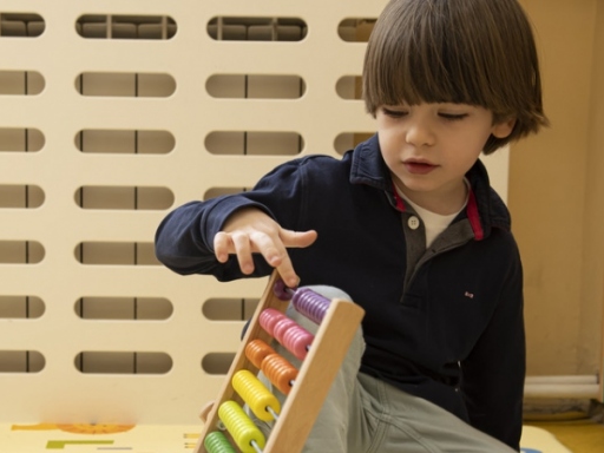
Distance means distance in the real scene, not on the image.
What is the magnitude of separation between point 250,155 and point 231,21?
22 cm

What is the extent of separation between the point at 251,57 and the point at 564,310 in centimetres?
70

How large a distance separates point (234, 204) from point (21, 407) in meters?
0.84

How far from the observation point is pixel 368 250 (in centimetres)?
99

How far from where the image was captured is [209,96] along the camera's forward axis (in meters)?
1.54

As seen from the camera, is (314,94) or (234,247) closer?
(234,247)

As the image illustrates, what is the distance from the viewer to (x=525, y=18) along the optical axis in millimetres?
977

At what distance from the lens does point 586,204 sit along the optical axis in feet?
5.85

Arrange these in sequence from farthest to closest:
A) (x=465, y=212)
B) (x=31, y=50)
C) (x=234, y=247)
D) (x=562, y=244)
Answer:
(x=562, y=244) > (x=31, y=50) > (x=465, y=212) > (x=234, y=247)

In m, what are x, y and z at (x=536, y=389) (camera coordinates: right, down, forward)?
(0.37, 0.26, 1.70)

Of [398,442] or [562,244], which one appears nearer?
[398,442]

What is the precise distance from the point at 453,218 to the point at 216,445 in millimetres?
328

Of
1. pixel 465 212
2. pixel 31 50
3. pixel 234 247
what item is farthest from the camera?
pixel 31 50

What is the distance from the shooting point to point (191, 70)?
1.52m

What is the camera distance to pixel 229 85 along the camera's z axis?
1.61m

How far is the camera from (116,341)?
1.55 meters

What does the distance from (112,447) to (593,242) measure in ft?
2.80

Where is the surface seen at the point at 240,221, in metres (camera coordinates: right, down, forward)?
(-0.05, 0.00, 0.83)

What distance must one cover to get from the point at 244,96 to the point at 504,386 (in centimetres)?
69

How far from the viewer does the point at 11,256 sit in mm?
1590

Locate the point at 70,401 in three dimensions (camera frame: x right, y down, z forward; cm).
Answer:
(-35, 27, 156)

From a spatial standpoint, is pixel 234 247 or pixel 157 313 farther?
pixel 157 313

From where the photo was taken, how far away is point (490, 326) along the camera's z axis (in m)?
1.08
